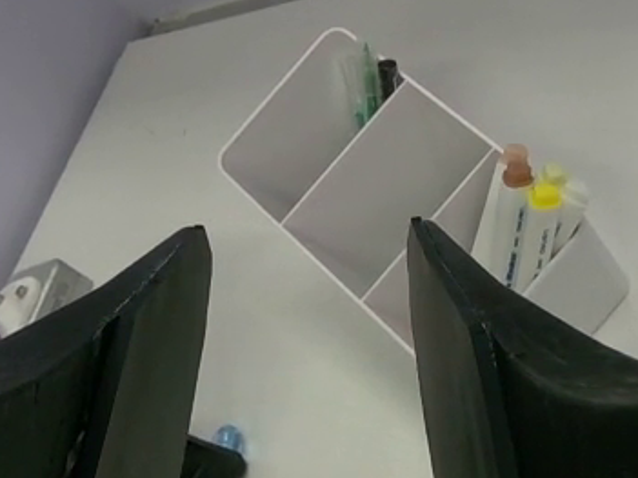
**Horizontal alignment with the white three-compartment box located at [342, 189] requires moving which way, left or right? Reply in plain English.**
Right, that's it.

**How much more must the gripper move forward for its fingers to be level with the white three-compartment box? No need to be exact. Reply in plain English.**
Something like 5 inches.

